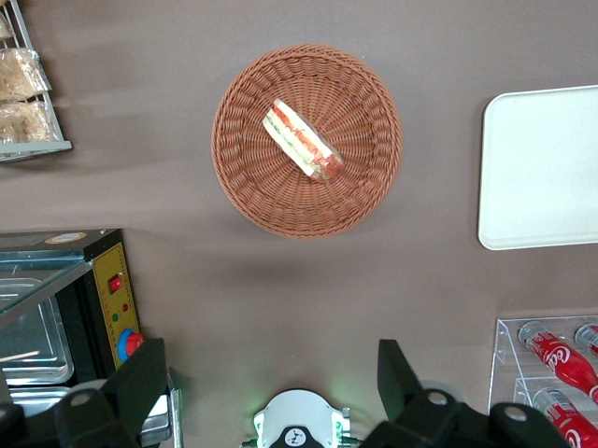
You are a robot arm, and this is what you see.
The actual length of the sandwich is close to 142 mm.
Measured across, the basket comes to 292 mm.
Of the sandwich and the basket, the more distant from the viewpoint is the basket.
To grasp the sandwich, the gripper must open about 52 mm.
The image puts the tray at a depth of 609 mm.
